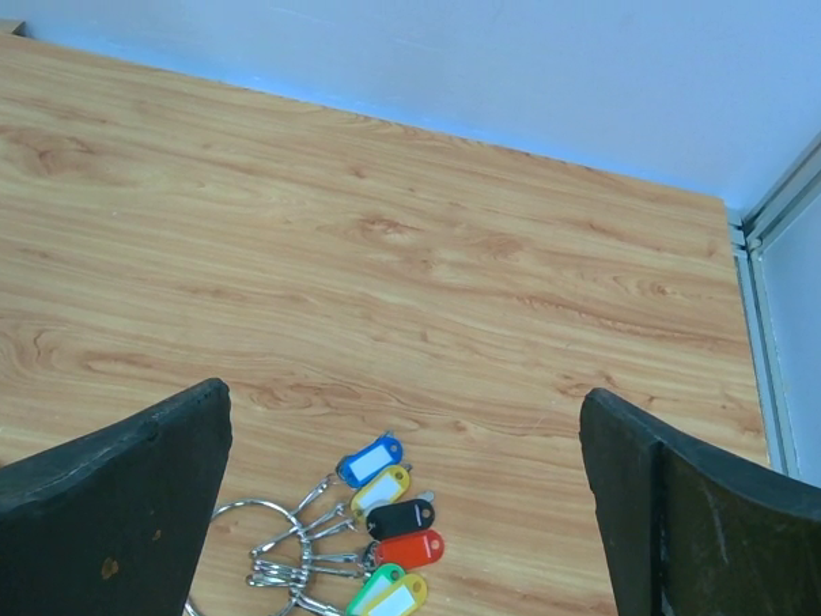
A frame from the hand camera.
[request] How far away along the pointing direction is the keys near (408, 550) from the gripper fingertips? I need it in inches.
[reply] About 2 inches.
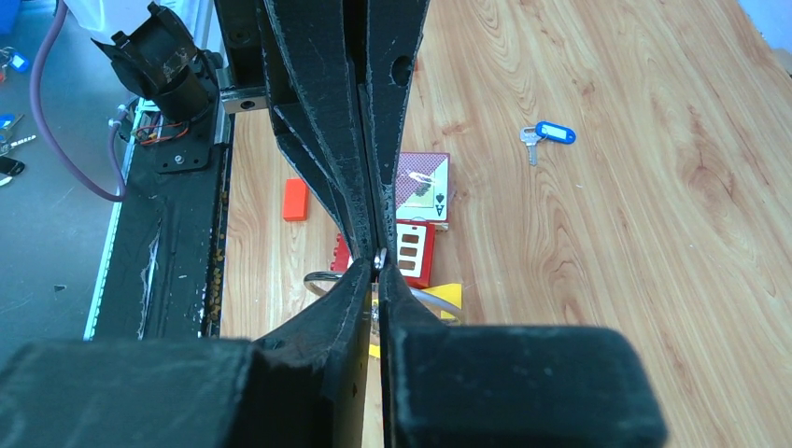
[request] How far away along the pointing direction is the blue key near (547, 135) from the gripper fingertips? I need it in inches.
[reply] About 12 inches.
